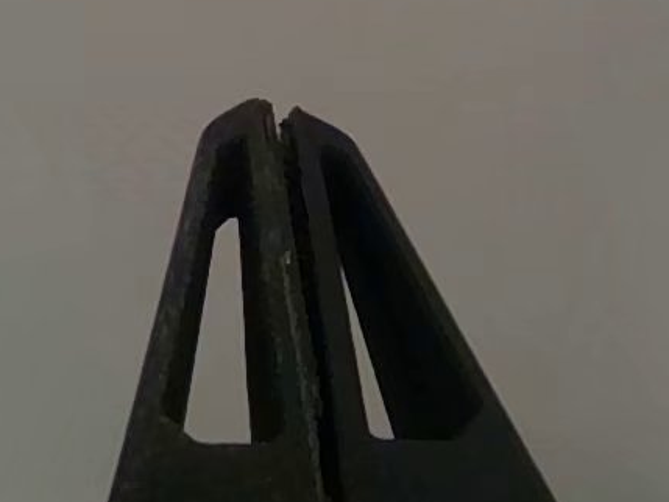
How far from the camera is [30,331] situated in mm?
635

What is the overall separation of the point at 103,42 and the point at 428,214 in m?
0.21

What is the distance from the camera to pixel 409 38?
0.50 meters

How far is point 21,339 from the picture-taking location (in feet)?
2.10

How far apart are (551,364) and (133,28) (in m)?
0.35

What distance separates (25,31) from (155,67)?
0.07 m

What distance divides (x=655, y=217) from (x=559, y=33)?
0.14m

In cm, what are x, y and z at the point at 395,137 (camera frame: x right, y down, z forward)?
(3.0, -5.9, 54.1)

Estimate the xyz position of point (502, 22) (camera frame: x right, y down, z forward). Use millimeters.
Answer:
(78, -109, 494)

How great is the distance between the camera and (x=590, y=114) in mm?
537

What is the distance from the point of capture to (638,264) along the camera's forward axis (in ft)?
2.03

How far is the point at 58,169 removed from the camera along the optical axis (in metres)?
0.54

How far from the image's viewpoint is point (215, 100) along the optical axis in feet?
1.69

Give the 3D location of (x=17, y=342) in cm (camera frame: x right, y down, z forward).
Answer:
(-20.7, 6.1, 64.2)

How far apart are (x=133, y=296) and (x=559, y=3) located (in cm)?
29.9

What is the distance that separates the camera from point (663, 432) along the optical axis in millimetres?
739

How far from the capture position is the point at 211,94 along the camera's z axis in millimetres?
512
